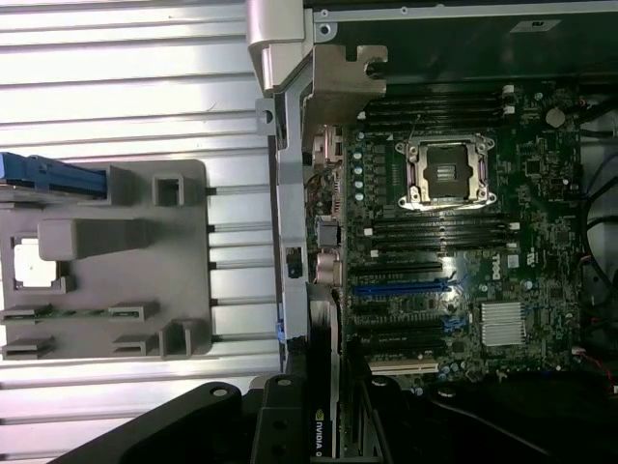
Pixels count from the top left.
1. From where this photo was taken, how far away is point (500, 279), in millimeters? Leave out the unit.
394
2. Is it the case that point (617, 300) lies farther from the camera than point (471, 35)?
Yes
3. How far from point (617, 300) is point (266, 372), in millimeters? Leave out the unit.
371
